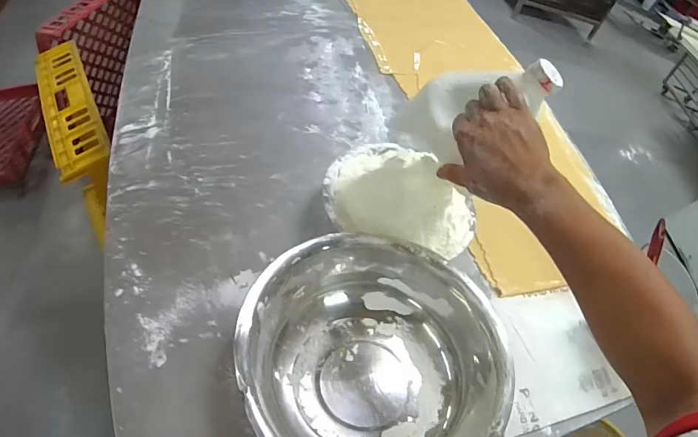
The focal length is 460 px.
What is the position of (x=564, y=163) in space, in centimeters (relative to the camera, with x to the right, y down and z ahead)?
(50.7, -14.9, 101.3)

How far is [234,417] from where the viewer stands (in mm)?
564

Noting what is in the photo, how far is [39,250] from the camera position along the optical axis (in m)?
1.74

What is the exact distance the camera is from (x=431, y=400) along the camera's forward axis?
2.014ft

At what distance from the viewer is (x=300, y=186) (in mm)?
826

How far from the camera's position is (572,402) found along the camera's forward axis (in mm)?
642

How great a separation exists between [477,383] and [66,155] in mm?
1098

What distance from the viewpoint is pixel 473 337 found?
1.985 ft

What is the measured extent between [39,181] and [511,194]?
2294mm

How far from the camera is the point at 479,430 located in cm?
51.2

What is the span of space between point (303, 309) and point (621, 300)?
1.409 ft

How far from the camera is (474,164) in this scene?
454 mm

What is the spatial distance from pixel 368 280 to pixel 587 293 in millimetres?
375

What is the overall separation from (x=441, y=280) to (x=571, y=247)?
0.28 metres

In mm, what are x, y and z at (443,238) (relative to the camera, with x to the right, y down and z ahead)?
(148, 30, 713)

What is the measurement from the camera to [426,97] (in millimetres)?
539

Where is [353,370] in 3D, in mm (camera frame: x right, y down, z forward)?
(5, 217, 631)

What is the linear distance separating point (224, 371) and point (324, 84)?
26.93 inches
